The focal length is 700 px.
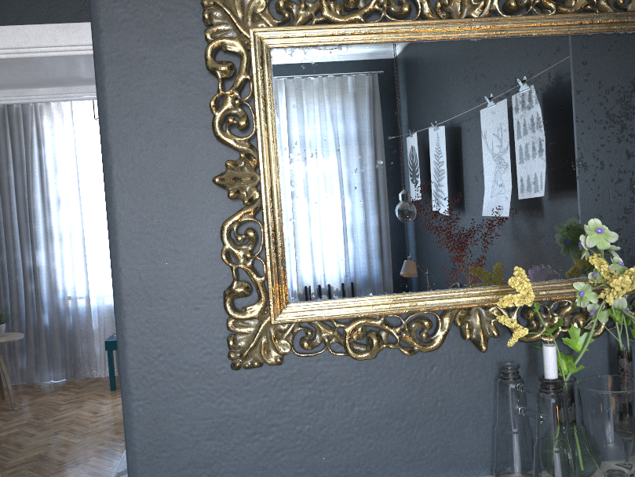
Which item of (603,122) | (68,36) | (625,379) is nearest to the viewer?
(625,379)

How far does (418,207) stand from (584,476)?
2.11ft

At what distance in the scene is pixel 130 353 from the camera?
1427 millimetres

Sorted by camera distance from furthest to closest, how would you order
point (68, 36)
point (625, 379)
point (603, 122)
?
1. point (68, 36)
2. point (603, 122)
3. point (625, 379)

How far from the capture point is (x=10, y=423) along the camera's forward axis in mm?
5618

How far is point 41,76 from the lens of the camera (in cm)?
308

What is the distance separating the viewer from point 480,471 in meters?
1.51

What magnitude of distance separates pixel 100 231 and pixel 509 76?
20.0 ft

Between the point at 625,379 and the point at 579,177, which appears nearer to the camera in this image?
the point at 625,379

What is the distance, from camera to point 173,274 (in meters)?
1.43

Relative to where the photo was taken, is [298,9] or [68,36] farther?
[68,36]

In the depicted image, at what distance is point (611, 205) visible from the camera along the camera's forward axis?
4.89 feet

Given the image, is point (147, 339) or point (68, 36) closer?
point (147, 339)

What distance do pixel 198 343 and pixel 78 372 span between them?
6.06 metres

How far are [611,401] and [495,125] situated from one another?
590 millimetres

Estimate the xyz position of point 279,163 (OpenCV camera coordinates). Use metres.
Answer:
(-0.08, -0.15, 1.42)

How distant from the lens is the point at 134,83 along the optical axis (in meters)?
1.40

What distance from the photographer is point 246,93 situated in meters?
1.43

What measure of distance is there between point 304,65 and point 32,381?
646 cm

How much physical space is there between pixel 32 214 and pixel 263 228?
6.12 metres

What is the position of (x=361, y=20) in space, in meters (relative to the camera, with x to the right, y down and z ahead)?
(0.09, -0.44, 1.40)

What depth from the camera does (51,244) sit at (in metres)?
6.95

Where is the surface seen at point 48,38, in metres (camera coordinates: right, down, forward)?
(-0.94, -0.70, 2.44)
